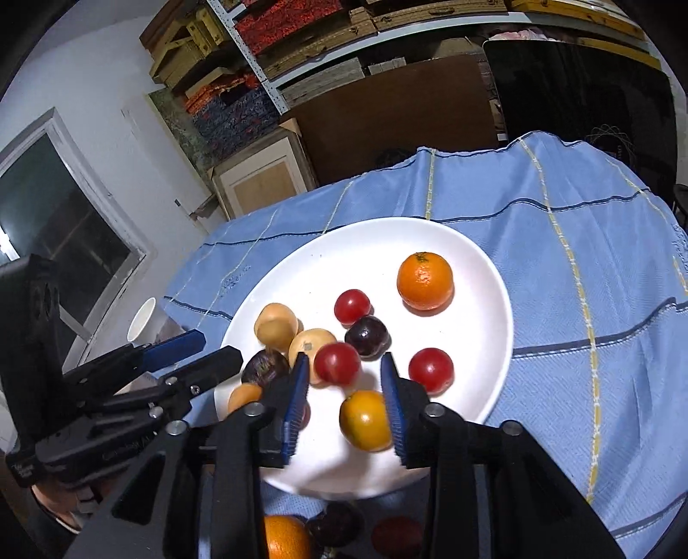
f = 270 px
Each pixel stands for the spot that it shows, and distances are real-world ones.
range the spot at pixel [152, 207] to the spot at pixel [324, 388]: 143.3 centimeters
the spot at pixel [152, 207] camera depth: 107.2 centimeters
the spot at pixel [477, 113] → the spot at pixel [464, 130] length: 9.9 centimeters
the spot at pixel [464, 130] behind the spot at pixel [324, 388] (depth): 63.1 centimeters
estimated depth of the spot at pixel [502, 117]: 72.6 centimeters
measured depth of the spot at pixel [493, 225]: 23.6 centimeters
